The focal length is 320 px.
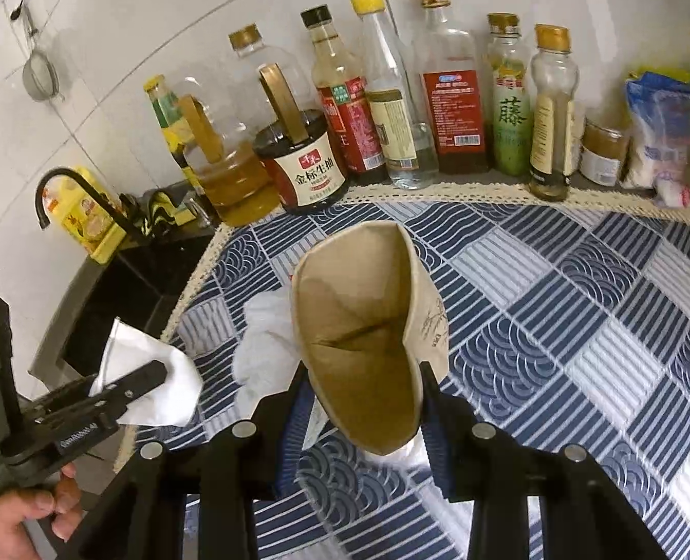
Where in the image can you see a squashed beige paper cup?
(365, 344)

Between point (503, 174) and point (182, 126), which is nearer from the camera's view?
point (503, 174)

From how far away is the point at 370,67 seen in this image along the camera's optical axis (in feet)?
0.911

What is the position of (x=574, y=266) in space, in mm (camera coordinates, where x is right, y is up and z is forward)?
(218, 16, 243)

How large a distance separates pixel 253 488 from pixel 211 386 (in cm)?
27.0

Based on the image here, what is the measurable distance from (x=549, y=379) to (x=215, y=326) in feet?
1.131

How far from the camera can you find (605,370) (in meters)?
0.179

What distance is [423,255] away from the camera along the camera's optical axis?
0.311 metres

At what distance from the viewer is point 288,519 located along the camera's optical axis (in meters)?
0.193

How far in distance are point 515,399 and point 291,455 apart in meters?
0.191

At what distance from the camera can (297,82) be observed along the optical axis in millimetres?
324

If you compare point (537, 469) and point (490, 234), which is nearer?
point (537, 469)

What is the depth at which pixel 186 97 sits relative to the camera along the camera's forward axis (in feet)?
0.968

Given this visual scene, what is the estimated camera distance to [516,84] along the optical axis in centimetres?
25.3

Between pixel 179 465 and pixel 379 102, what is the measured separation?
33.7cm

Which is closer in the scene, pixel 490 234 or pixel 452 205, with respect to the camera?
pixel 490 234

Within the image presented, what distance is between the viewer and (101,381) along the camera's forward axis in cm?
16.4

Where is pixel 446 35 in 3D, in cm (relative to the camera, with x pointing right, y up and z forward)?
(10.1, 25.8, 24.3)
